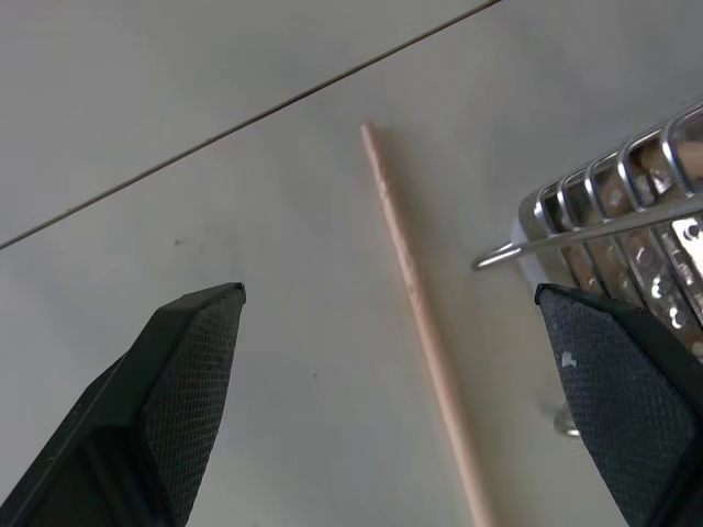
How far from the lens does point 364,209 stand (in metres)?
0.158

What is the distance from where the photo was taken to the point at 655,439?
0.063 meters

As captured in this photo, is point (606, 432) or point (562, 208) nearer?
point (606, 432)

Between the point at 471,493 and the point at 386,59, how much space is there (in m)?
0.162

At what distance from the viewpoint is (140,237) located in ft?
0.500

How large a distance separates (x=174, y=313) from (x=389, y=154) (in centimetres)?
11.0

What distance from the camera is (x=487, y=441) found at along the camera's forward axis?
0.148 m

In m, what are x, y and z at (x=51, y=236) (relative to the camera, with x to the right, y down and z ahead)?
(-0.106, -0.010, 0.150)

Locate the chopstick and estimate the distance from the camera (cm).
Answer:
(422, 325), 15.3 cm

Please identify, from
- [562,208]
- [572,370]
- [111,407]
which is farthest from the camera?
[562,208]

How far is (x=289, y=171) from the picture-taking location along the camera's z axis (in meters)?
0.160

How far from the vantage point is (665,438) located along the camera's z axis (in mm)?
61

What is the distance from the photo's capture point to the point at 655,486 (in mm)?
63

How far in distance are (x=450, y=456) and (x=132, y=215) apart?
0.459 ft

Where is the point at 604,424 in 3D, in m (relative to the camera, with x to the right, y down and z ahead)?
(0.045, 0.029, 0.076)

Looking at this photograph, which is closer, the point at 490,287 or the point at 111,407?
the point at 111,407

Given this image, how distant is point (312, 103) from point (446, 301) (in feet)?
0.294

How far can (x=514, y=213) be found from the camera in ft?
0.527
